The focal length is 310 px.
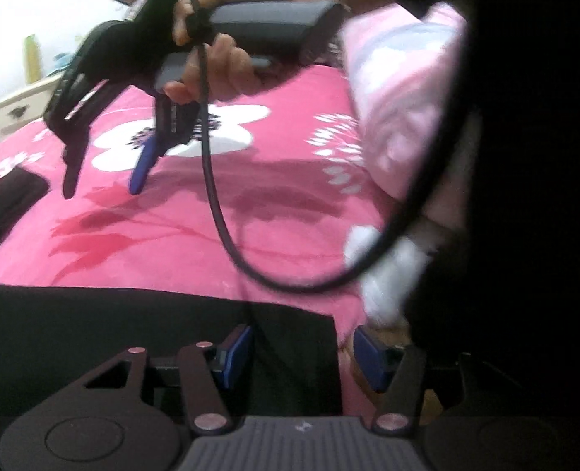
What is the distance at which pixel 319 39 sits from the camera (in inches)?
5.01

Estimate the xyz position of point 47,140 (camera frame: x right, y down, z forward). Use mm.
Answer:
(-388, -161, 369)

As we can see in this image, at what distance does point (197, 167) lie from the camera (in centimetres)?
28.5

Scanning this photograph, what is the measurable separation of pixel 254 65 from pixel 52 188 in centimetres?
26.3

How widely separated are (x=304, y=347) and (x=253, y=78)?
0.137 m

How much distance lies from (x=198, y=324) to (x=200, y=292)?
0.031 m

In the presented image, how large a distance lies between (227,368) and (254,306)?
0.224 feet

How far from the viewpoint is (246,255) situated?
0.678ft

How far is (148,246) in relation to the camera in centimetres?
20.4

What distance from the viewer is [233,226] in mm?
227

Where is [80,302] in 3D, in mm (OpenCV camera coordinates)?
(-122, 36, 147)

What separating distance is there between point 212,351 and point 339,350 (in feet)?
0.237

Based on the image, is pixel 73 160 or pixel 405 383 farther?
pixel 73 160

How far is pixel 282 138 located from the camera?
33.8cm

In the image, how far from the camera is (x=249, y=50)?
133 mm

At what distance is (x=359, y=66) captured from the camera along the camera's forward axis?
404 mm

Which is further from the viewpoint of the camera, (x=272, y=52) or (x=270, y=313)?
(x=270, y=313)

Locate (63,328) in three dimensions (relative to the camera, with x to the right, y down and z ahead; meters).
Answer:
(-0.126, 0.048, 0.133)

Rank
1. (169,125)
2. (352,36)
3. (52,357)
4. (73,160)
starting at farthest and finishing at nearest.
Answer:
(352,36)
(169,125)
(73,160)
(52,357)

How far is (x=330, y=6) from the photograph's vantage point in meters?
0.116

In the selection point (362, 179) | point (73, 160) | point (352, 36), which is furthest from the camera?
point (352, 36)

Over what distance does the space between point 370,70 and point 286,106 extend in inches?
5.09

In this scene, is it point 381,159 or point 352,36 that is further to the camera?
point 352,36
